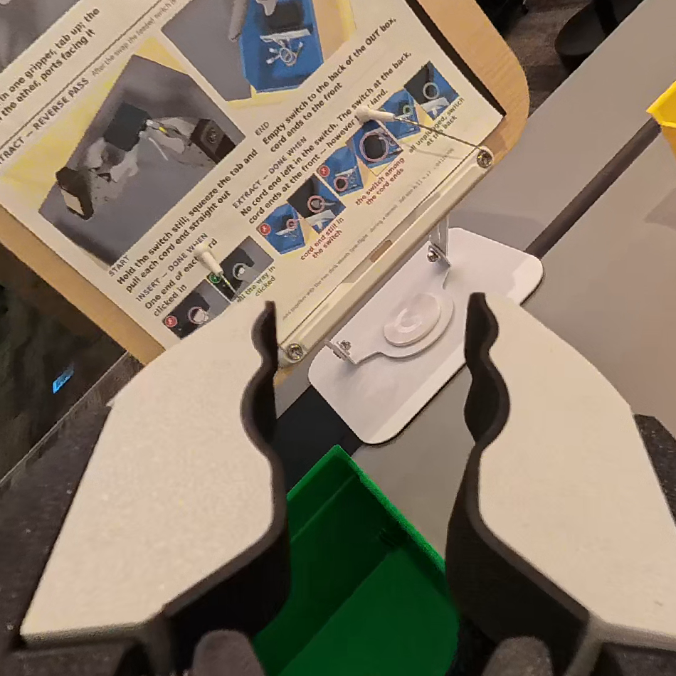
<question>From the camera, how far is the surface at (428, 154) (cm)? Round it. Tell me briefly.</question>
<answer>Maybe 40 centimeters.</answer>
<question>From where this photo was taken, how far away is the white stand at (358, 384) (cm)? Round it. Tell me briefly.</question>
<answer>Its depth is about 55 centimeters.</answer>
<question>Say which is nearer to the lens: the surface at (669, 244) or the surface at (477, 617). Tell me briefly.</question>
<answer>It's the surface at (477, 617).</answer>
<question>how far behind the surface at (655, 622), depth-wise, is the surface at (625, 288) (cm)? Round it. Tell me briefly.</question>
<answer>The gap is 37 centimeters.</answer>
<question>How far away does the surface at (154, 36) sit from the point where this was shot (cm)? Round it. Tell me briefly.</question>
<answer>The surface at (154, 36) sits about 37 centimeters away.</answer>
